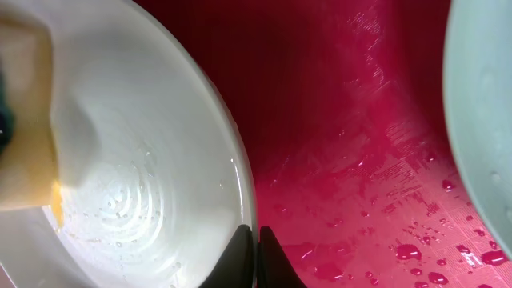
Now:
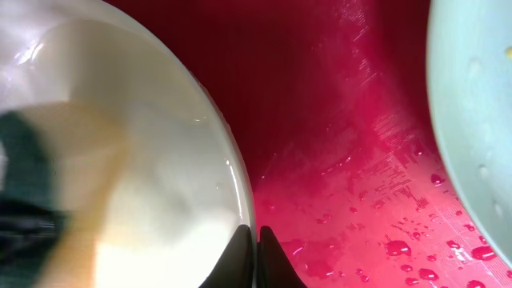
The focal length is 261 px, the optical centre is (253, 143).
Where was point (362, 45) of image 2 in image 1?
[376, 53]
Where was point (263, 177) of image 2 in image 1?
[275, 180]
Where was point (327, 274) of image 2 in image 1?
[336, 277]
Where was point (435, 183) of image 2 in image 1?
[446, 189]
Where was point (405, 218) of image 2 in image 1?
[415, 223]
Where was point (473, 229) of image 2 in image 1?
[483, 234]
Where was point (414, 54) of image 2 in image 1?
[428, 63]
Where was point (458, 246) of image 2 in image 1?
[467, 251]
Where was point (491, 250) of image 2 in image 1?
[501, 255]
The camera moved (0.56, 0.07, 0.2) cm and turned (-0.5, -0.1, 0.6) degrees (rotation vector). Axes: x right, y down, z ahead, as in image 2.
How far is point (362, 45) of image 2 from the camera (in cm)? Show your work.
Same point in image 1: (376, 53)
Lens distortion: small
Corrected for the turn = (376, 53) rotated by (0.5, 0.1, -0.6) degrees = (376, 49)
Disparity in x = 376 − 362 = 14 px
Pixels from centre = 376 − 253 = 123 px
Depth = (focal length × move right − pixels from centre × move ahead) ÷ disparity = (261 × 0.56 − 123 × 0.2) ÷ 14 = (146.16 − 24.6) ÷ 14 = 121.56 ÷ 14 = 8.7 cm
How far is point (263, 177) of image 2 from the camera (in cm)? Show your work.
Same point in image 1: (275, 180)
Lens distortion: small
Corrected for the turn = (275, 180) rotated by (0.5, 0.1, -0.6) degrees = (276, 177)
Disparity in x = 276 − 263 = 13 px
Pixels from centre = 276 − 253 = 23 px
Depth = (focal length × move right − pixels from centre × move ahead) ÷ disparity = (261 × 0.56 − 23 × 0.2) ÷ 13 = (146.16 − 4.6) ÷ 13 = 141.56 ÷ 13 = 10.9 cm
